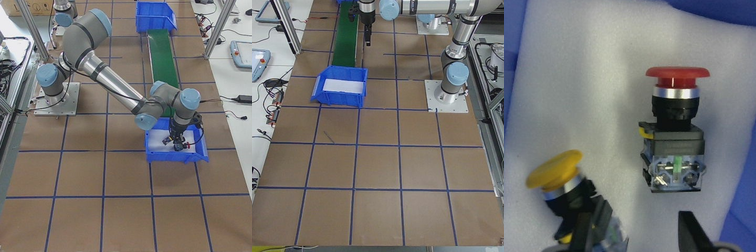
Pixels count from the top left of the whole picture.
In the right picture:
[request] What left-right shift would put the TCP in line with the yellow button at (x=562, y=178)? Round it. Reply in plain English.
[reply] Laterally, the yellow button at (x=562, y=178) lies away from the gripper tips by 5 centimeters to the left.
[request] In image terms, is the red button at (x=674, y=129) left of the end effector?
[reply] no
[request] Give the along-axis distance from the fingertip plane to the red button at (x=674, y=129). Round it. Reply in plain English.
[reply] The forward distance from the fingertips along the tool axis to the red button at (x=674, y=129) is 4 centimeters.
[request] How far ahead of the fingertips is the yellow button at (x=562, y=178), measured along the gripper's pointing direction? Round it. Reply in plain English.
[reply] The approach-axis offset between the TCP and the yellow button at (x=562, y=178) is 3 centimeters.
